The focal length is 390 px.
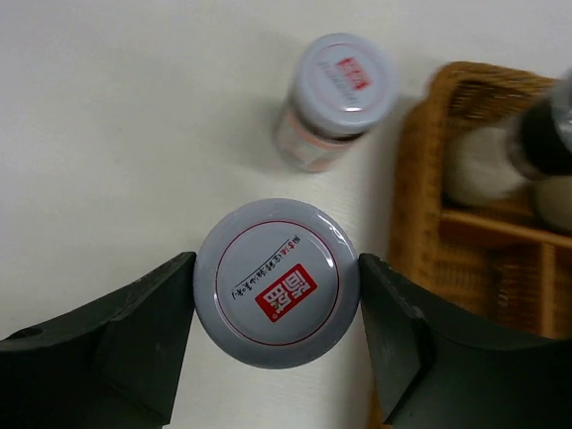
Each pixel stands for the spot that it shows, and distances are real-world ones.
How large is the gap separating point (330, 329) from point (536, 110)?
191 millimetres

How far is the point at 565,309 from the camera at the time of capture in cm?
32.5

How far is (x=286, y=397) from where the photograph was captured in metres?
0.281

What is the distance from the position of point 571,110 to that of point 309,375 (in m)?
0.237

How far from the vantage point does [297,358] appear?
0.426 ft

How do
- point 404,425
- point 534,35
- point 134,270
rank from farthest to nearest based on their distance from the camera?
point 534,35
point 134,270
point 404,425

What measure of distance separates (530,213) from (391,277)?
29.1 cm

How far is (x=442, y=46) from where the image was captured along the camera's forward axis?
364 mm

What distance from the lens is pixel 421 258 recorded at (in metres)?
0.256

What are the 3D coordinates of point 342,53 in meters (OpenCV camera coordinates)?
(0.034, -0.097, 0.233)

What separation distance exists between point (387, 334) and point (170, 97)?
0.269 m

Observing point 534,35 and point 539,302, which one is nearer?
point 539,302

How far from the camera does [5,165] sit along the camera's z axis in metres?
0.278

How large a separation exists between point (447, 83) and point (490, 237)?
11.9cm

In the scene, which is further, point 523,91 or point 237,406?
point 523,91

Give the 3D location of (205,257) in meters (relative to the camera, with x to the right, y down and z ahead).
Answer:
(-0.027, 0.015, 0.133)

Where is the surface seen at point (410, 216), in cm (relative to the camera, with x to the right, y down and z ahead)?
(8.9, 0.1, 27.5)

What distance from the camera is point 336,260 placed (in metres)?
0.134

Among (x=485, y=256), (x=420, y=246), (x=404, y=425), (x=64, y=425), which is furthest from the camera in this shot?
(x=485, y=256)

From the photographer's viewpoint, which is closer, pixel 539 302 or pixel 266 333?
pixel 266 333

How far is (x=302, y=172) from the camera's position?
1.037 feet

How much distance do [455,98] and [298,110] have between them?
0.153 meters

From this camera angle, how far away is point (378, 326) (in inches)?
4.45
